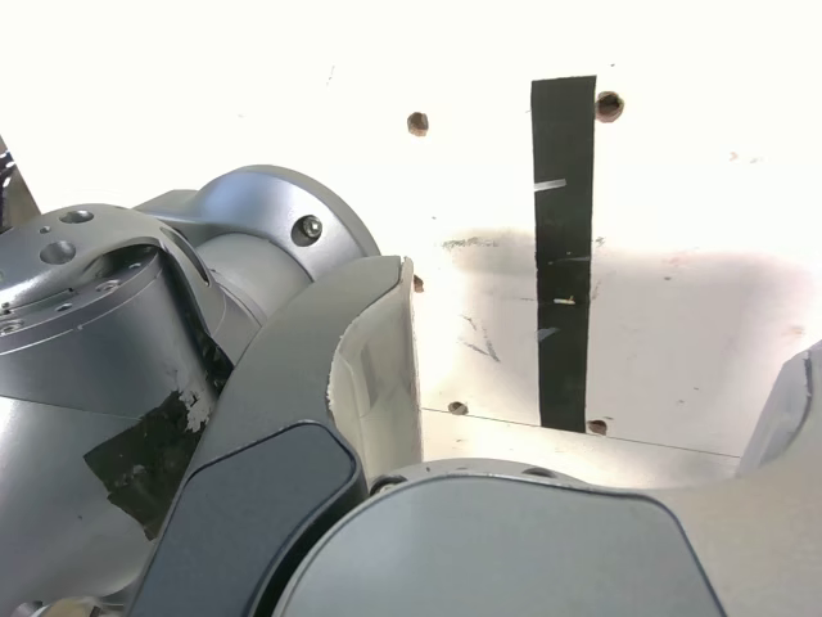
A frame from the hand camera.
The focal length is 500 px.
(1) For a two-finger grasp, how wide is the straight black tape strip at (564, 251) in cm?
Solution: About 2.0 centimetres
